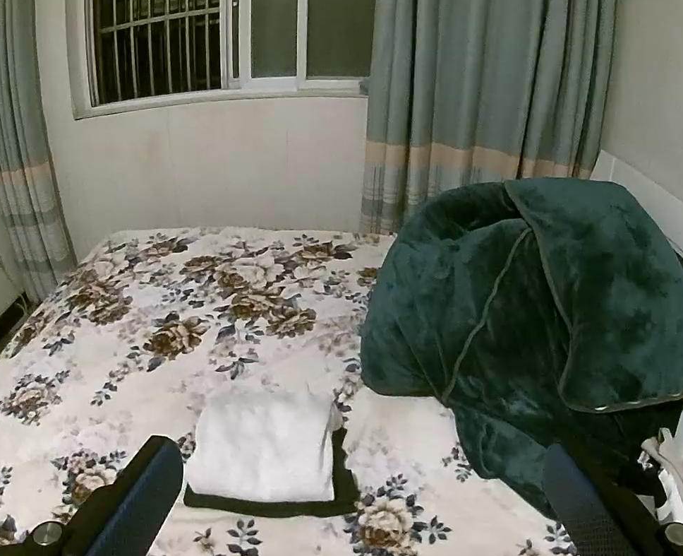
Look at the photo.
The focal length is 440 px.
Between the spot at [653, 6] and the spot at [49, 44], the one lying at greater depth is the spot at [49, 44].
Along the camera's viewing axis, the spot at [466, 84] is one hundred thirty-five centimetres out.
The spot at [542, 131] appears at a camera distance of one hundred thirty-seven centimetres.
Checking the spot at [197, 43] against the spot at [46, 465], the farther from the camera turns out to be the spot at [197, 43].
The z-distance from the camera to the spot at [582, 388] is seventy-five centimetres.
